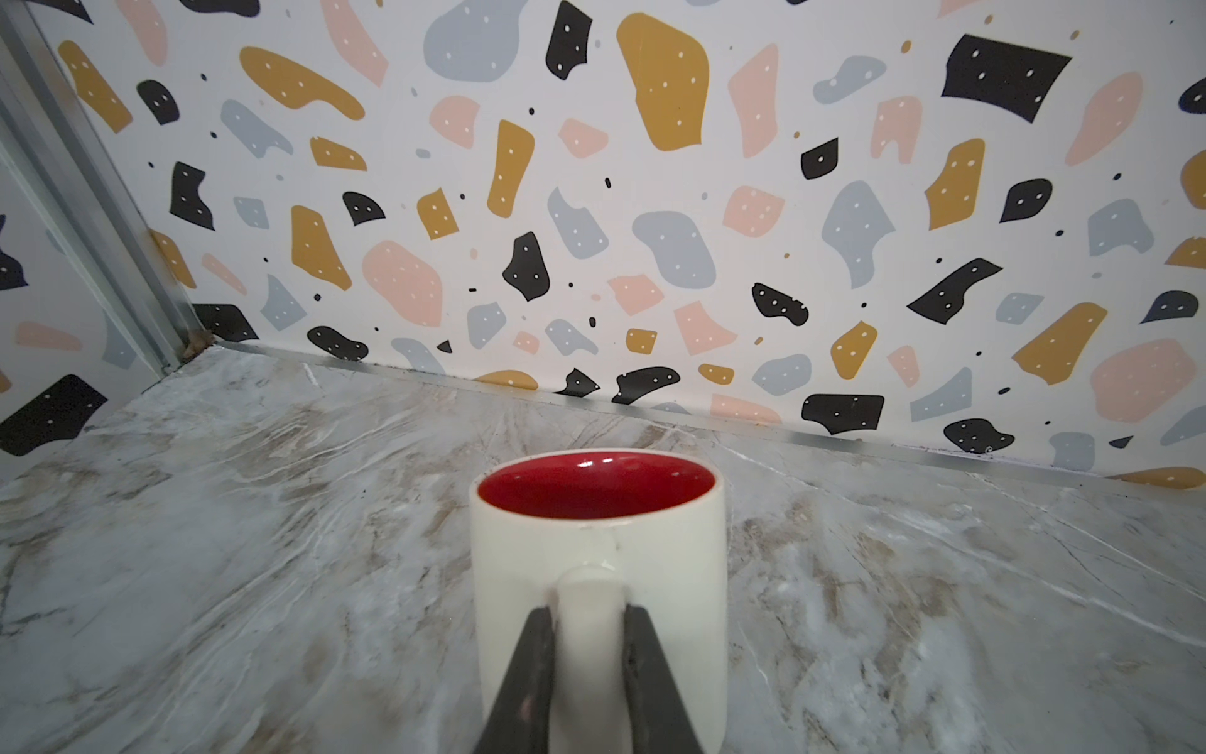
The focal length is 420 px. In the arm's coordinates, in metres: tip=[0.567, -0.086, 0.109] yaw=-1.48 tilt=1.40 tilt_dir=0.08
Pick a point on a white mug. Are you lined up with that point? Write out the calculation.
White mug: at (598, 541)
Spot straight below the gripper: (596, 631)
Error right in the image ≈ -0.001 m
Error up in the image ≈ 0.010 m
Image right, in the arm's axes = (cos(yaw), sin(yaw)) = (cos(-1.48), sin(-1.48)) = (0.091, -0.996)
Image up, in the arm's axes = (-sin(yaw), cos(yaw)) = (0.996, 0.091)
Move = error right × image right + error up × image up = -0.001 × (0.091, -0.996) + 0.010 × (0.996, 0.091) = (0.010, 0.002) m
Target = tip + move = (0.567, -0.086) + (0.010, 0.002) = (0.577, -0.084) m
Distance to move = √(0.010² + 0.002²) = 0.010 m
Lined up (within 0.02 m)? 0.010 < 0.02, so yes
